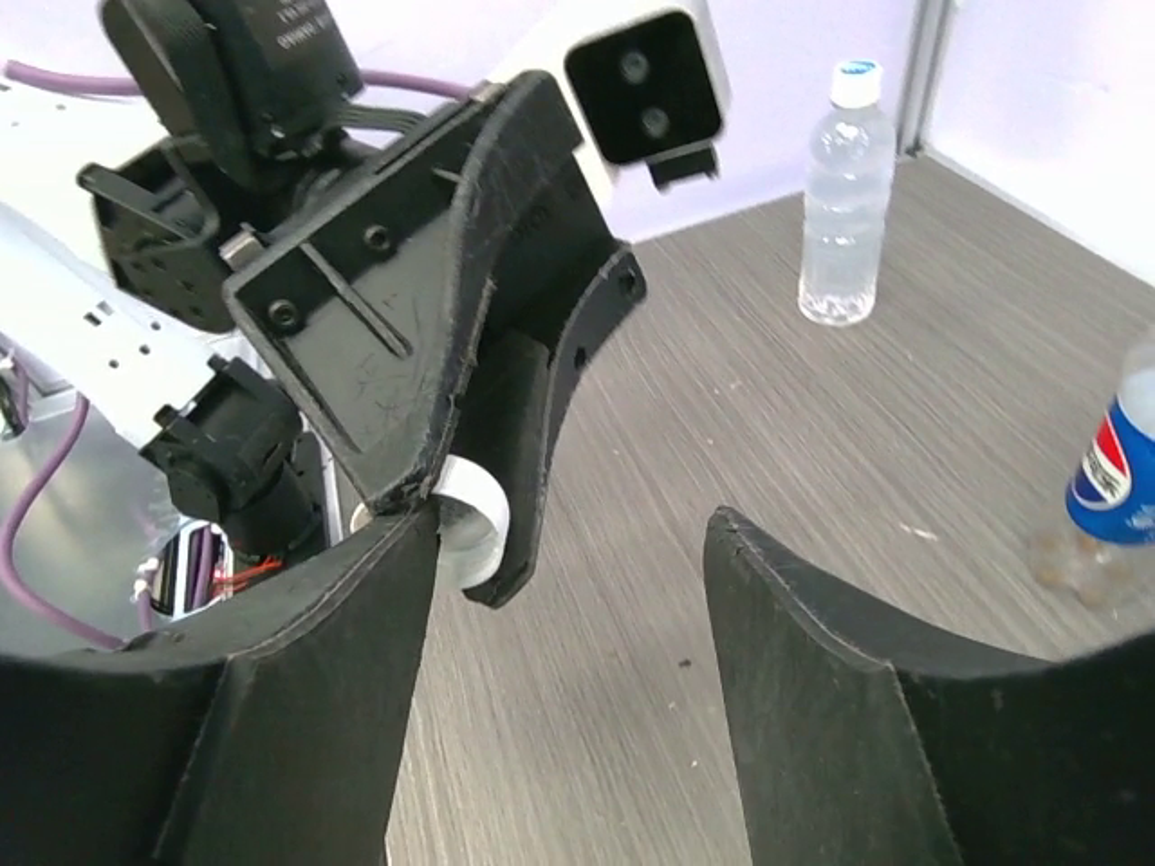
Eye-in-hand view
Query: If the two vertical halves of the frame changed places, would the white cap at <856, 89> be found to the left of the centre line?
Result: Yes.
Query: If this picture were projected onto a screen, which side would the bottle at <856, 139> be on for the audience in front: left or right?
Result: Right.
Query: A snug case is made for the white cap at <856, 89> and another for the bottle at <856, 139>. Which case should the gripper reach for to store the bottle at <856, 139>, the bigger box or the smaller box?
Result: The bigger box.
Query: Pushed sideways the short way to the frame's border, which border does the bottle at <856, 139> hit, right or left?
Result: Right.
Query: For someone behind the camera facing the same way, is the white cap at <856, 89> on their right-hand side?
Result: Yes.
